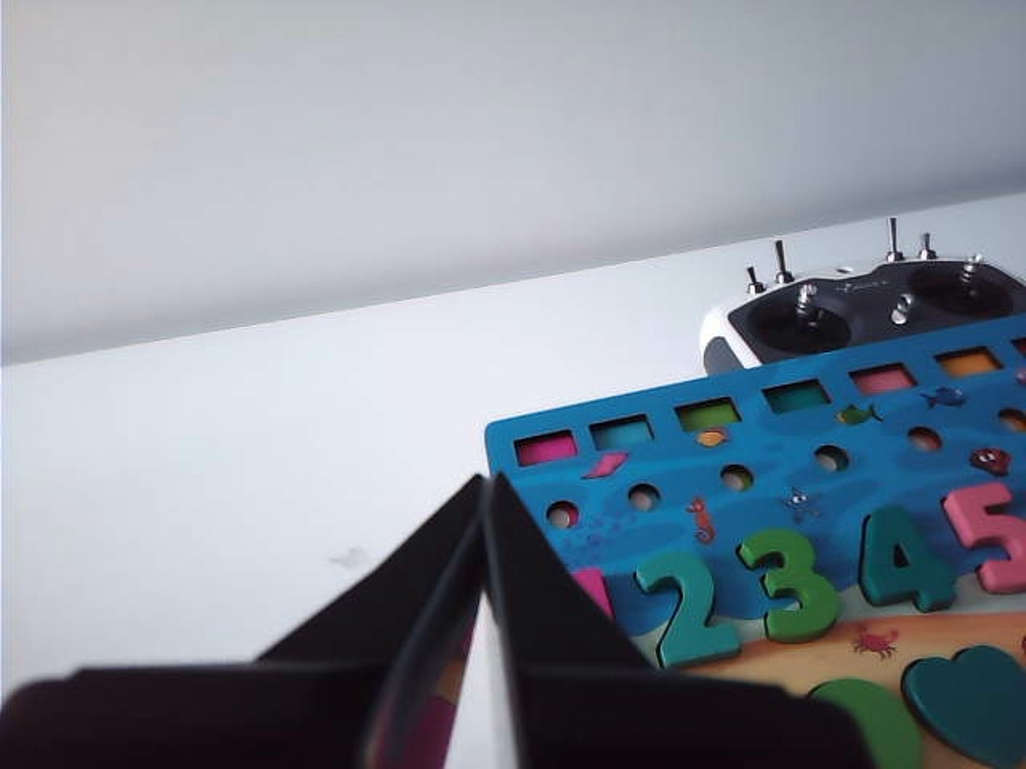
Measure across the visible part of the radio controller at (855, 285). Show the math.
Actual size ≈ 15.5 cm
Edge pixels: (707, 315), (983, 260)
Size in the image = sqrt((983 - 707)^2 + (315 - 260)^2) = 281 px
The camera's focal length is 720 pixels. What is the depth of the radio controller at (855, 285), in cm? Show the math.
Distance = focal length * actual size / size in the image = 720 * 15.5 / 281 = 39.7 cm
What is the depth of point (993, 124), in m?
0.601
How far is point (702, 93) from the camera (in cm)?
53.1
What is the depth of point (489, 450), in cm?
30.9
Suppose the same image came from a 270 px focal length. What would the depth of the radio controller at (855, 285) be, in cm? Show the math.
Distance = focal length * actual size / size in the image = 270 * 15.5 / 281 = 14.9 cm
